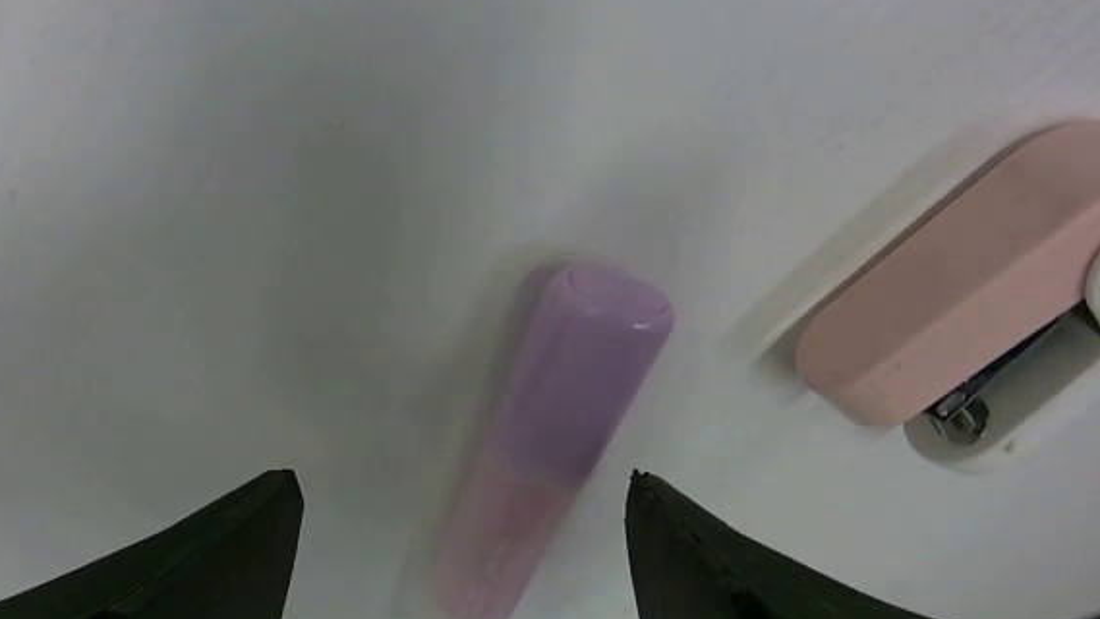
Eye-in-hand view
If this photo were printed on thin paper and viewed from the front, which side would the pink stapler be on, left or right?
right
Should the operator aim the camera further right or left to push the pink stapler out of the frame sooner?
left
